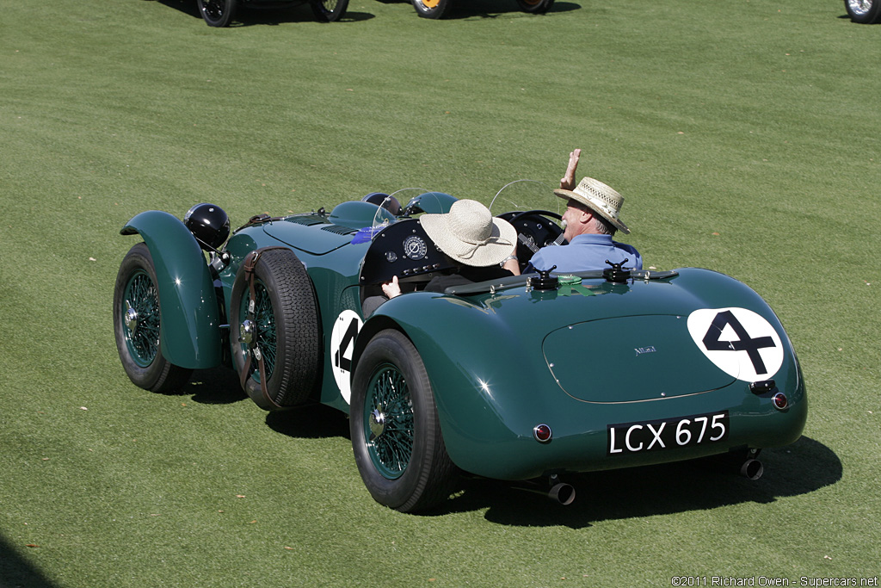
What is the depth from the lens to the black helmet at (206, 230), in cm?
1253.1
